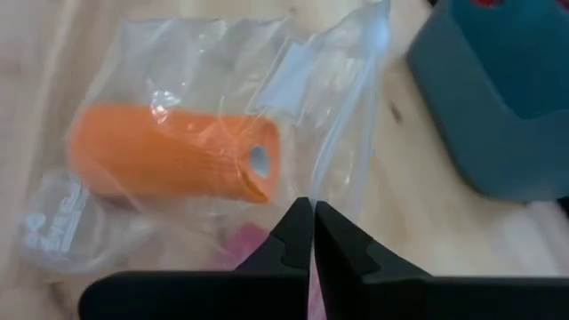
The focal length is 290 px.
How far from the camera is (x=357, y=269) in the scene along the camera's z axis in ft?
0.20

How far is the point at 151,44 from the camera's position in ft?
0.77

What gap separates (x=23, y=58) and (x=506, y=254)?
43.0 centimetres

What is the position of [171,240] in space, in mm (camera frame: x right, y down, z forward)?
(-68, 47, 170)

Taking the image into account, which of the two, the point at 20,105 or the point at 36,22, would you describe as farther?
the point at 36,22

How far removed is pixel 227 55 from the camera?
0.26 metres

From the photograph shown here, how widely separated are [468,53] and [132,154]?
32.7 centimetres

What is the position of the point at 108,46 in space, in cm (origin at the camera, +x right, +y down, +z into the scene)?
(-13.7, -8.9, 22.1)

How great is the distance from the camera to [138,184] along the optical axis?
14.9 centimetres

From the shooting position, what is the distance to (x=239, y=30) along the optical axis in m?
0.29

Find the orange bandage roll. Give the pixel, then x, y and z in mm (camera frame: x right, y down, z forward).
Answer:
(169, 156), at (-57, -3, 141)

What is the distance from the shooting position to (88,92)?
0.20 m

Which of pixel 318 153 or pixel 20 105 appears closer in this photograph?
pixel 20 105

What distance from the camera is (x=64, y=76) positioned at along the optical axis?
19.5cm

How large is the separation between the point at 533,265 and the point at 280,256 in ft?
1.13

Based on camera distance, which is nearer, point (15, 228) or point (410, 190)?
point (15, 228)

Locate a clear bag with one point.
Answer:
[196,160]

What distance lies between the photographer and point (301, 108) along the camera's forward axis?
25.9 cm

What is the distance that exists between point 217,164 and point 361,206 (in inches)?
5.63
